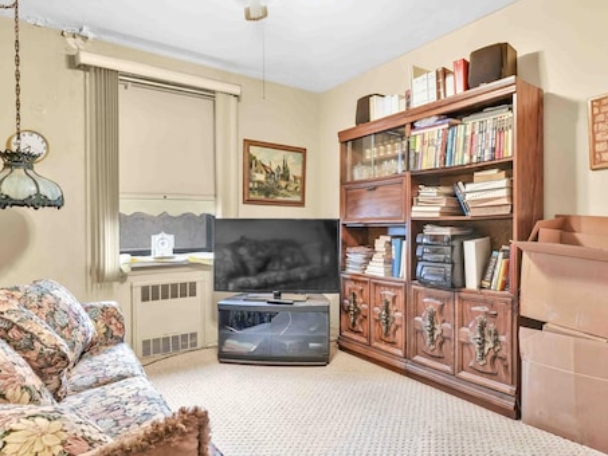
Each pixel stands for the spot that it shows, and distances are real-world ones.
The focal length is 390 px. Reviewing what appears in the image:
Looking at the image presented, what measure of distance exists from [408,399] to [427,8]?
102 inches

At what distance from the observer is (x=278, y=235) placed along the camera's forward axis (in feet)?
11.0

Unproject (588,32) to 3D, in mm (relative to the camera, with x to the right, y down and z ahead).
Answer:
(1642, -1126, 2222)

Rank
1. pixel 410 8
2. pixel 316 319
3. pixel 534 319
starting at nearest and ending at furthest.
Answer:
pixel 534 319, pixel 410 8, pixel 316 319

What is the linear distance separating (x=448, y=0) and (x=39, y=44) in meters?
2.90

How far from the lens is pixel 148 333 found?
330cm

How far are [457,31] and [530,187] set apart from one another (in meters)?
1.36

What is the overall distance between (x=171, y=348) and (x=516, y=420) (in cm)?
266

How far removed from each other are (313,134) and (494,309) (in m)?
2.66

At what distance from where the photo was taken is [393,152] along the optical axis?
10.2ft

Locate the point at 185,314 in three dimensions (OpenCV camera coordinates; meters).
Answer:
(-1.04, 0.76, 3.48)

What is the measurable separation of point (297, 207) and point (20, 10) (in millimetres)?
2670

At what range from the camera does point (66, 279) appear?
9.93 ft

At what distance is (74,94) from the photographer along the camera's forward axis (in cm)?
305

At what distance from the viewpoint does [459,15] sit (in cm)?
270

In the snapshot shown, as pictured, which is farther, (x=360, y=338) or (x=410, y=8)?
(x=360, y=338)

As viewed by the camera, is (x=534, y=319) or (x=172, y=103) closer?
(x=534, y=319)

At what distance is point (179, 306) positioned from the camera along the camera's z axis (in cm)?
345

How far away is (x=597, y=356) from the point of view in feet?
6.13

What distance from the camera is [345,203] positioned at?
3.51 meters

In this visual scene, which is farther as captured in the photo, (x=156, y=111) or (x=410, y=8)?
(x=156, y=111)

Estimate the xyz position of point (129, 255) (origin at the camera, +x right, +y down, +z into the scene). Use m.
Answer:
(-1.48, 0.23, 3.38)

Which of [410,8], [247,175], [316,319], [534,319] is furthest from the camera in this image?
[247,175]
